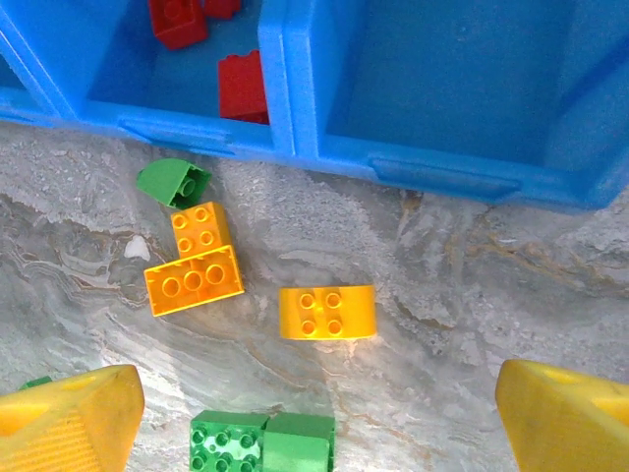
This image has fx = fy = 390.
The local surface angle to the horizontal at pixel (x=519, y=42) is 1 deg.
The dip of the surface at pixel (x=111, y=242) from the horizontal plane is 0 deg.
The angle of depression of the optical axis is 78 deg.
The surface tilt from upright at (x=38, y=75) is 27 deg.
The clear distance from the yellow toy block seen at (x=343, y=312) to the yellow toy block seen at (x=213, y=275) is 23 mm.
